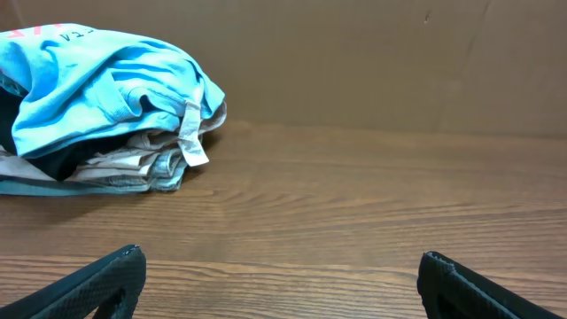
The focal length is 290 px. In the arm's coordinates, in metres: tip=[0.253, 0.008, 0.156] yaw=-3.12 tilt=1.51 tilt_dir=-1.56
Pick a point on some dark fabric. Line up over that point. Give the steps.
Dark fabric: pixel (58, 164)
Spot straight below the gripper: below the image
Gap right in the image ≈ -0.223 m
Gap up in the image ≈ 0.183 m
Image right, in the arm's axes = (cos(yaw), sin(yaw)) = (cos(-3.12), sin(-3.12)) = (-1.000, -0.022)
Image up, in the arm's axes = (-sin(yaw), cos(yaw)) = (0.022, -1.000)
Move = gap right × image right + gap up × image up = -0.223 × (-1.000, -0.022) + 0.183 × (0.022, -1.000) = (0.227, -0.178) m
Goal = tip + move = (0.253, 0.008) + (0.227, -0.178) = (0.480, -0.170) m
Length of the move = √(0.227² + (-0.178)²) = 0.288 m
Lined up before the move (within 0.02 m)? 0.288 ≥ 0.02, so no
